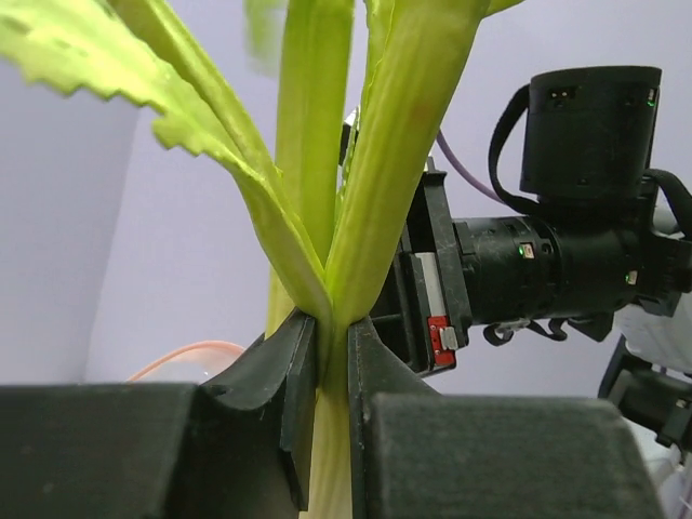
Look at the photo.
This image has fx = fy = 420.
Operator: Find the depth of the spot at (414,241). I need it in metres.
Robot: roughly 0.196 metres
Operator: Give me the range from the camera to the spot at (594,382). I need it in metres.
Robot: roughly 0.642 metres
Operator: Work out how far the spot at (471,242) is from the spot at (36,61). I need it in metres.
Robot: roughly 0.167 metres
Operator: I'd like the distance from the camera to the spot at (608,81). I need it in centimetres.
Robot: roughly 18.5 centimetres
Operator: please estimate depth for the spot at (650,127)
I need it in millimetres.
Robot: roughly 193 millimetres
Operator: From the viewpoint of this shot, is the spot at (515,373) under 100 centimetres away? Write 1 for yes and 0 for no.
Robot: 1
